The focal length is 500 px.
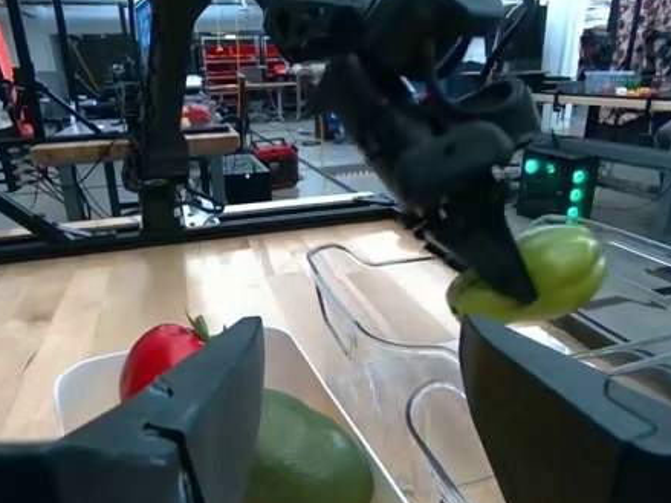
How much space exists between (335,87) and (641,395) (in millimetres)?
326

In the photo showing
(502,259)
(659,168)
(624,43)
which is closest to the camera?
(502,259)

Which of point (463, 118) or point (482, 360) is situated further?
point (463, 118)

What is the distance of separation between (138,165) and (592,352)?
582 mm

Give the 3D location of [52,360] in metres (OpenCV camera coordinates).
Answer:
(-0.239, 0.091, 0.404)

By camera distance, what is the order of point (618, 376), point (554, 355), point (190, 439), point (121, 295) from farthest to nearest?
1. point (121, 295)
2. point (618, 376)
3. point (554, 355)
4. point (190, 439)

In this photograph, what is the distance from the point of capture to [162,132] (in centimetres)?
64.6

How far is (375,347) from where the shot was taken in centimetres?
43.2

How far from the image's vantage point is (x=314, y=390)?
0.282m

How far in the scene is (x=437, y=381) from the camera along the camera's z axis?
387 mm

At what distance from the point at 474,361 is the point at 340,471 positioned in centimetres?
12.9

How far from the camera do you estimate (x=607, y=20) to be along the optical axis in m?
3.436

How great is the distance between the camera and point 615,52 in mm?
3365

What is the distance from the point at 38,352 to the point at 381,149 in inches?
13.20

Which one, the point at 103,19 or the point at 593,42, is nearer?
the point at 103,19

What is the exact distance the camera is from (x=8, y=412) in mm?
338

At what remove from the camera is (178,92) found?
625 millimetres

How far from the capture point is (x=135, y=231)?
70.0 cm

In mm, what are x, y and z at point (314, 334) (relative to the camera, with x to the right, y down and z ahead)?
(-20, 75, 454)

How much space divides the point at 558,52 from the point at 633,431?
4.319 meters

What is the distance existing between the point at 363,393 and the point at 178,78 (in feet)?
1.496

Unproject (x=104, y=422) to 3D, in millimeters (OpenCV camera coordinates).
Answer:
(-30, 22, 62)

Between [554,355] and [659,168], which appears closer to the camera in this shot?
[554,355]
